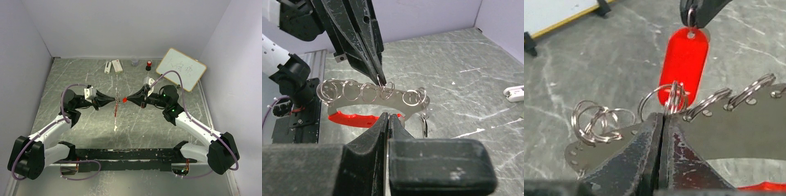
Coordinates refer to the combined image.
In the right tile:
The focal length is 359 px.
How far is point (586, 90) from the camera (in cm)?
52.7
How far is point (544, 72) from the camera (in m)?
0.566
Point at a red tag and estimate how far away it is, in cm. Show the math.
Position in the image: (685, 57)
Opposite edges: (665, 59), (703, 69)
Size in the image = sqrt((703 - 665)^2 + (69 - 59)^2) = 39 px
True size: about 2.1 cm
Distance from the camera = focal length * true size / size in the image = 359 * 2.1 / 39 = 19.3 cm
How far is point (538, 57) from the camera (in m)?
0.596
